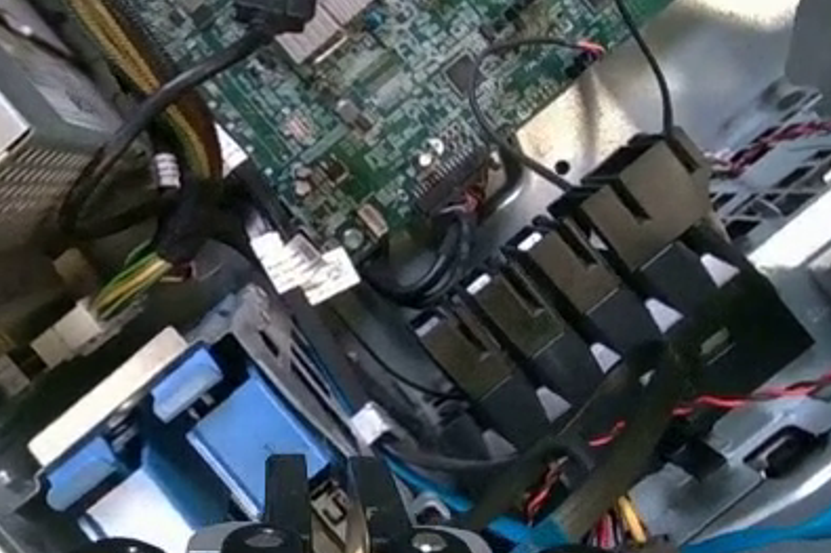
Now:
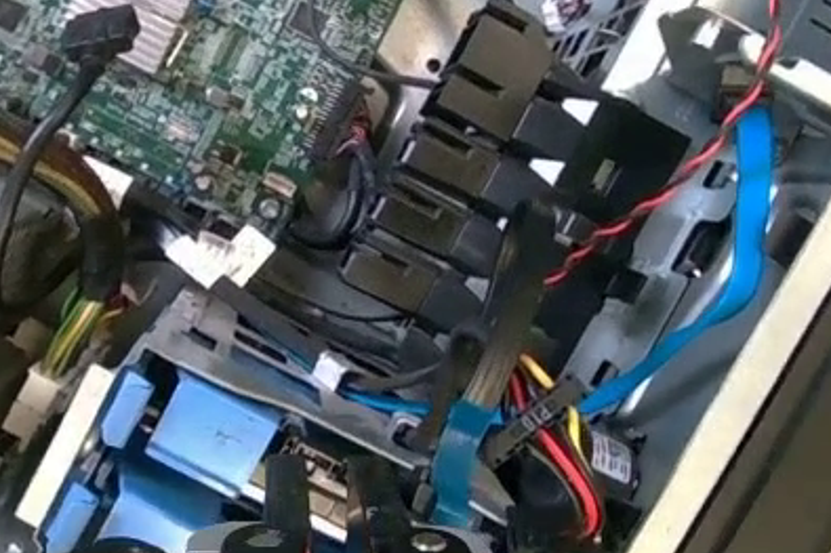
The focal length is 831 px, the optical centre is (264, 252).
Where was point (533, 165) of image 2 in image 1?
[649, 304]
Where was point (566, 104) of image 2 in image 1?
[706, 259]
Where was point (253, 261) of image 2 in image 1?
[333, 284]
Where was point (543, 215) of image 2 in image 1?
[675, 363]
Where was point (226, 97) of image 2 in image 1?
[355, 115]
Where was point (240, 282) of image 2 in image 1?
[313, 300]
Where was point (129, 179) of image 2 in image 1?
[243, 156]
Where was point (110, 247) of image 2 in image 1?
[207, 214]
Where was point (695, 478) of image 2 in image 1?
out of view
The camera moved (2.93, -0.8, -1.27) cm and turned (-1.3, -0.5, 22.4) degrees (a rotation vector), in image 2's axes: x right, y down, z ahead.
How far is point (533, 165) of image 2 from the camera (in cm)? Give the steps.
Match in image 1: (649, 304)
Lens distortion: small
Without the rotation = (649, 304) rotated by (1.3, 0.5, -22.4) degrees = (645, 133)
Disparity in x = 645 - 533 = 112 px
Pixels from centre = 645 - 264 = 381 px
Depth = (focal length * move right - pixels from centre * move ahead) / disparity = (831 * 2.93 - 381 * (-1.27)) / 112 = (2434.83 - (-483.87)) / 112 = 2918.7 / 112 = 26.1 cm
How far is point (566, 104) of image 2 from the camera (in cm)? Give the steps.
Match in image 1: (706, 259)
Lens distortion: small
Without the rotation = (706, 259) rotated by (1.3, 0.5, -22.4) degrees = (682, 69)
Disparity in x = 682 - 566 = 116 px
Pixels from centre = 682 - 264 = 418 px
Depth = (focal length * move right - pixels from centre * move ahead) / disparity = (831 * 2.93 - 418 * (-1.27)) / 116 = (2434.83 - (-530.86)) / 116 = 2965.69 / 116 = 25.6 cm
